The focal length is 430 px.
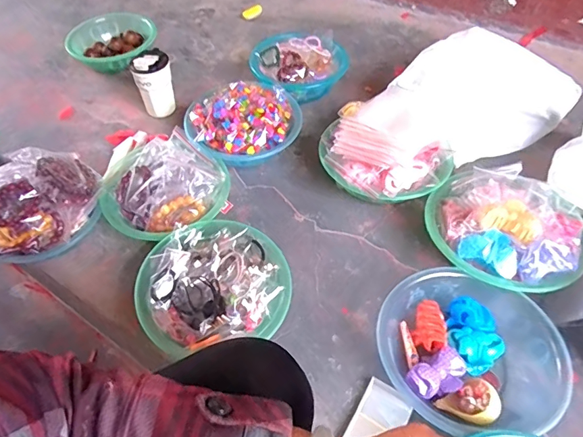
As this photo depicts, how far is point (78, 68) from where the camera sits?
1077mm

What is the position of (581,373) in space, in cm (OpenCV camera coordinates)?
(41.6, 22.6, 68.6)

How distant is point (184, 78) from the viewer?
108.1cm

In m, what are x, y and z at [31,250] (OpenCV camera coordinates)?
(-0.457, 0.055, 0.706)

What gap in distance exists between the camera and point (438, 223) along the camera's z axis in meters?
0.753

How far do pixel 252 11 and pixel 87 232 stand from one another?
867 millimetres

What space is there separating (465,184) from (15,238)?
2.585 feet

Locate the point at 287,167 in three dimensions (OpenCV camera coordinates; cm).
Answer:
(-1.2, -10.7, 90.7)

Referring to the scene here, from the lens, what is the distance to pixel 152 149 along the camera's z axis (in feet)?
2.719

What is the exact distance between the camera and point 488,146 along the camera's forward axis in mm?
933

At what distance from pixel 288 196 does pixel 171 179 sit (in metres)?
0.233

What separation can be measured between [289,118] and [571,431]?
0.674m

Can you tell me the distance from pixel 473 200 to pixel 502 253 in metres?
0.099

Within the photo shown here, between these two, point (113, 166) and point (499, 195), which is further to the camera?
point (113, 166)

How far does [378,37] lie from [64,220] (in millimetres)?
953

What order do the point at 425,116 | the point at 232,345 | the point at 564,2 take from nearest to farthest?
the point at 232,345 < the point at 425,116 < the point at 564,2

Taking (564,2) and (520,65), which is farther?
(564,2)

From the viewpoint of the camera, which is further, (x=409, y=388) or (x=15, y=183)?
(x=15, y=183)

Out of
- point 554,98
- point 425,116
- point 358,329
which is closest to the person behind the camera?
point 358,329

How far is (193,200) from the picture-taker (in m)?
0.778

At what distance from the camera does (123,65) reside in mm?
1051

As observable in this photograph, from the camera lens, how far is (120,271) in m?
0.739

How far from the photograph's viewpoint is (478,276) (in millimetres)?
700
